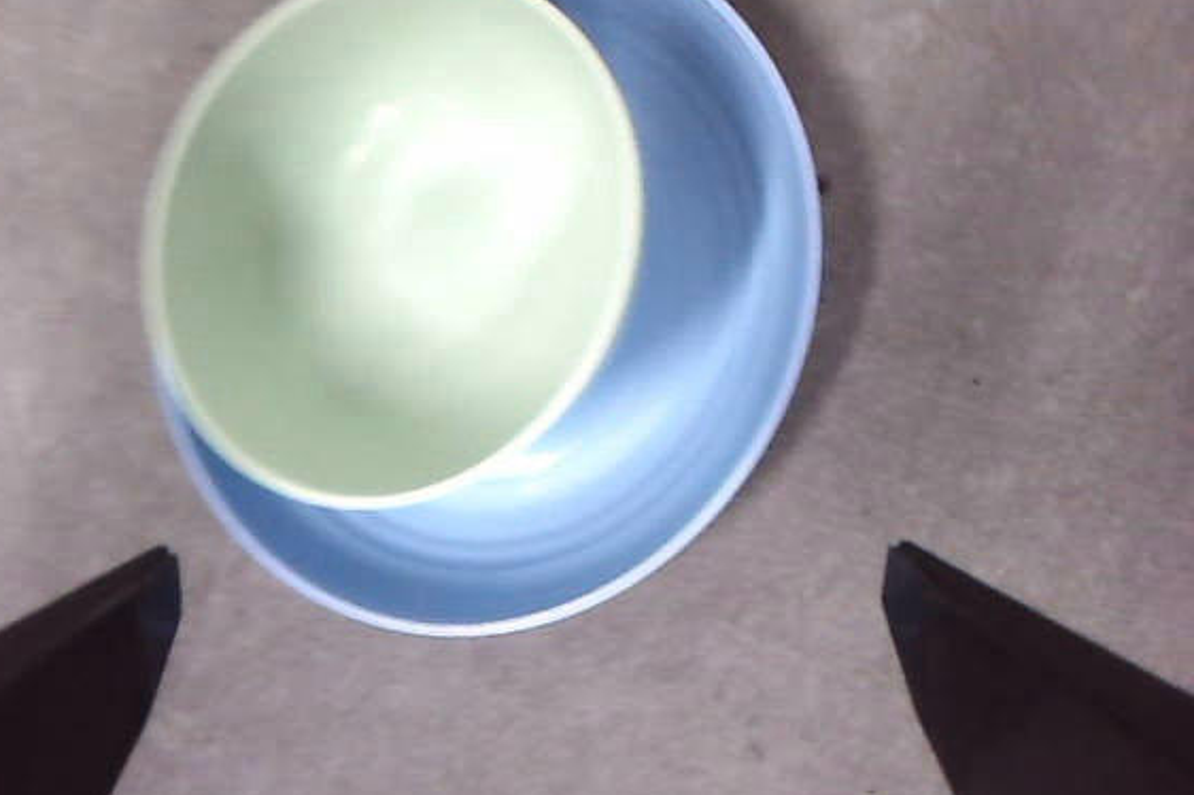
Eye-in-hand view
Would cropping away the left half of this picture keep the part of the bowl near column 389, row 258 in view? No
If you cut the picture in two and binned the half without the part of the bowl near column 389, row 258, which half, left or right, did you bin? Right
